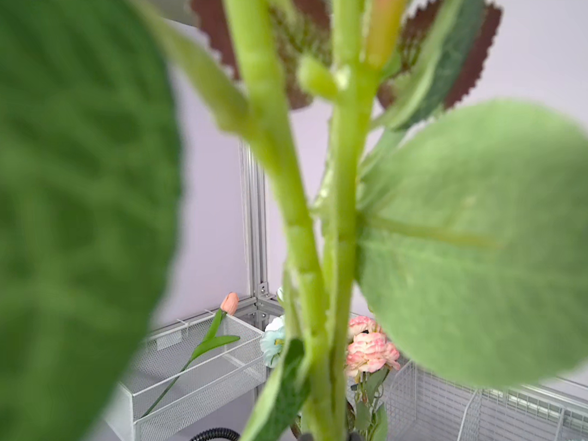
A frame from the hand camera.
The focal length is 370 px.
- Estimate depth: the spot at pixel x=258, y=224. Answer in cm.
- 92.0 cm
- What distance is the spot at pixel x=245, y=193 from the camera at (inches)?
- 35.9 in
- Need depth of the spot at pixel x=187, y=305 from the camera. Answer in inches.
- 31.1 in
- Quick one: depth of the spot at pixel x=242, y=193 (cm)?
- 91.5 cm
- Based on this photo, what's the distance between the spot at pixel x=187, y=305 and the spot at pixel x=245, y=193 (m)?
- 0.283 m
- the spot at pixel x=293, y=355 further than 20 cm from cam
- no
